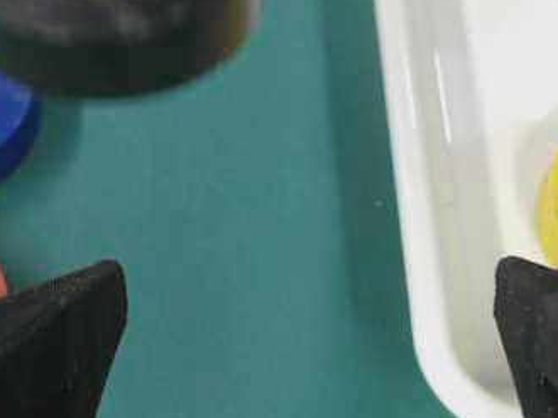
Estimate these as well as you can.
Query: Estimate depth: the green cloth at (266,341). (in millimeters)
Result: It's roughly 336mm from the lens.
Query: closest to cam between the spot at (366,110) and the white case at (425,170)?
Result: Pretty sure it's the white case at (425,170).
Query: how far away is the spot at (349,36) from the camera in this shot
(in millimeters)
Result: 391mm, roughly.
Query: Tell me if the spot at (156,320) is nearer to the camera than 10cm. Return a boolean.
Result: False
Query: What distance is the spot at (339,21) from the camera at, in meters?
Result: Close to 0.39m.
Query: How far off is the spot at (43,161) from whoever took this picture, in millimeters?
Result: Looks like 359mm.
